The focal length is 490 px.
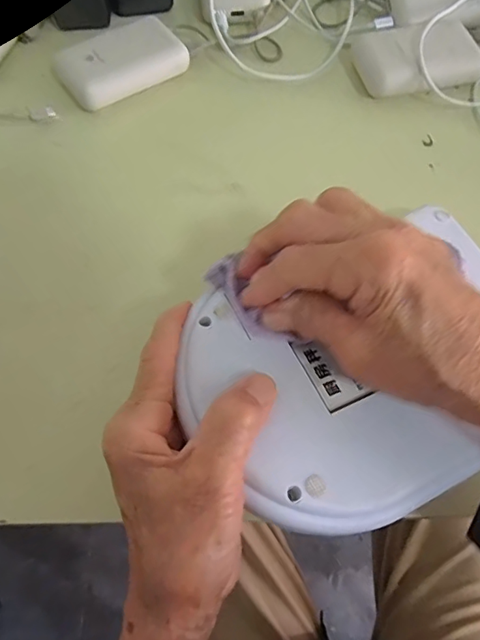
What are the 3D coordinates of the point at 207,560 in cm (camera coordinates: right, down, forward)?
(-1.3, 9.7, 19.9)

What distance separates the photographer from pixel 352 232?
22.4 cm

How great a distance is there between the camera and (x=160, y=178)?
37.9cm

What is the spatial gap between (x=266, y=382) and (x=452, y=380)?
8.3 centimetres

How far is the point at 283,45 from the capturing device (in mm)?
454

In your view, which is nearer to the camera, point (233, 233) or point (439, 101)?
point (233, 233)

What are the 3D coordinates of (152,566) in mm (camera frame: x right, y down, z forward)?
(-36, 100, 199)

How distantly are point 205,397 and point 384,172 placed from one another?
0.254 meters

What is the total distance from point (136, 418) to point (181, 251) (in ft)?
0.520

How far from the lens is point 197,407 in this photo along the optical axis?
23.8cm

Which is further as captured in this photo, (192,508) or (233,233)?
(233,233)

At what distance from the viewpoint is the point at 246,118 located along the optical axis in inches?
16.10

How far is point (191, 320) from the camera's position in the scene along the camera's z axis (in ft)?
0.855

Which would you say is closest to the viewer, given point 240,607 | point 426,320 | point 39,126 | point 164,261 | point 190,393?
point 426,320

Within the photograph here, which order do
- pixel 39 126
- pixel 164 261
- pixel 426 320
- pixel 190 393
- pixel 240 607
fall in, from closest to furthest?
pixel 426 320 < pixel 190 393 < pixel 164 261 < pixel 39 126 < pixel 240 607

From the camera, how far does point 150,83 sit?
1.356ft

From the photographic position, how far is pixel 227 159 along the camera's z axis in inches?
15.45

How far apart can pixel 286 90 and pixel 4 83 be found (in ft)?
0.806

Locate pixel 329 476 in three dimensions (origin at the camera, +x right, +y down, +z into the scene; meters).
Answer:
(0.042, 0.073, 0.229)

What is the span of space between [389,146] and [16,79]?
0.326m

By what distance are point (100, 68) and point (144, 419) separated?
316 millimetres

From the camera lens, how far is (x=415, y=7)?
1.452 ft

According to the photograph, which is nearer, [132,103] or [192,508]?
[192,508]
